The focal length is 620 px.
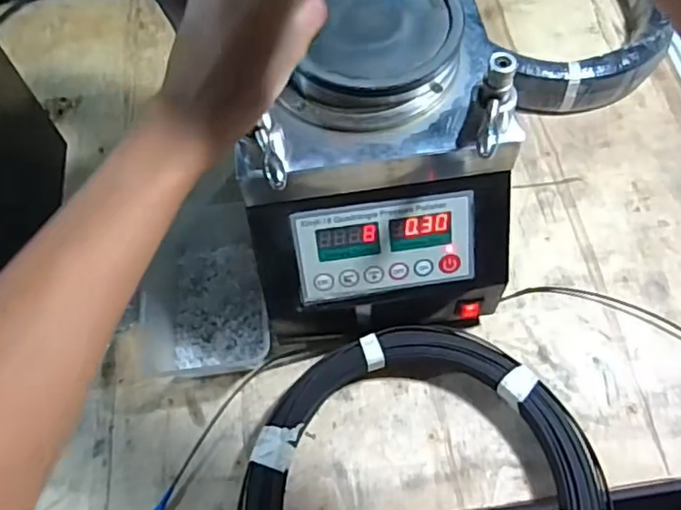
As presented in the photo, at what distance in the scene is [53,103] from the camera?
80.6 cm

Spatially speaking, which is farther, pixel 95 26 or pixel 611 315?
pixel 95 26

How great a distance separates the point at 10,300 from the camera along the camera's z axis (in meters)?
0.299

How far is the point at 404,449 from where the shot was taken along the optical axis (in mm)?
601

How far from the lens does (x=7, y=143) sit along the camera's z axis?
0.654 metres

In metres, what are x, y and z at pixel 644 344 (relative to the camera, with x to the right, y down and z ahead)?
(0.311, 0.090, 0.632)

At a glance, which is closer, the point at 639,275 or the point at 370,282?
the point at 370,282

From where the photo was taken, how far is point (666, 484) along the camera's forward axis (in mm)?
584

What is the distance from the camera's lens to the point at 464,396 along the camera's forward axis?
618 mm

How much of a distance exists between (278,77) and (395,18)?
0.159m

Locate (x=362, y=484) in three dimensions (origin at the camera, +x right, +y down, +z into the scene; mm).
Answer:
(21, 212, 588)

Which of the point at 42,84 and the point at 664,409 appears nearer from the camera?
the point at 664,409

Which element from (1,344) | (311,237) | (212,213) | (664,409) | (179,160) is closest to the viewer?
(1,344)

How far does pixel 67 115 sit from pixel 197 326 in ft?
1.191

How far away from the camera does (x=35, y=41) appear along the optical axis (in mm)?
835

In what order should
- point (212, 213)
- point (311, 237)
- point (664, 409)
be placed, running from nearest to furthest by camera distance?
point (311, 237) → point (664, 409) → point (212, 213)

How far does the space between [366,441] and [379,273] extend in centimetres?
17.4

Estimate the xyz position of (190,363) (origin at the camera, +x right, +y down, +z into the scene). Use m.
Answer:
(-0.150, 0.107, 0.633)

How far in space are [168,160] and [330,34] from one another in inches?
8.22

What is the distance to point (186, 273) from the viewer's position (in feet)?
2.220

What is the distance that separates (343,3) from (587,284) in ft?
1.278

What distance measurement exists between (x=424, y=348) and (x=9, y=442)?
0.383m

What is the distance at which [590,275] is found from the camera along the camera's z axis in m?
0.667
